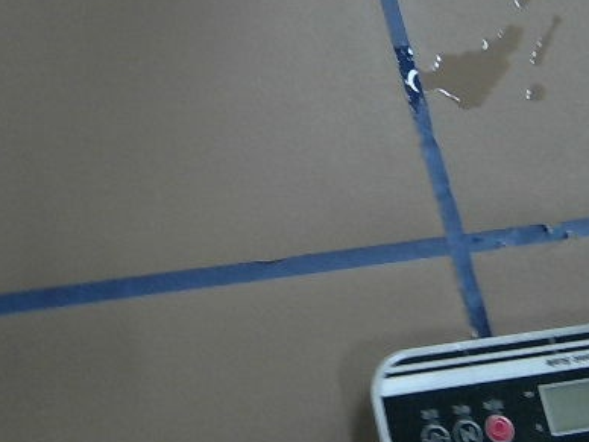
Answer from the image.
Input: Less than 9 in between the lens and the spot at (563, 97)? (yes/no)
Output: No.
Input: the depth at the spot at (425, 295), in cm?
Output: 35.8 cm.
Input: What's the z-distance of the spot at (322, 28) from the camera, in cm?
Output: 39.6 cm.
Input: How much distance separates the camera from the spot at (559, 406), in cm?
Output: 32.8 cm.
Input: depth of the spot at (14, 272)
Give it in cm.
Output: 33.5 cm.
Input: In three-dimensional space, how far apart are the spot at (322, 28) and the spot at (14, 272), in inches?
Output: 8.3 in.
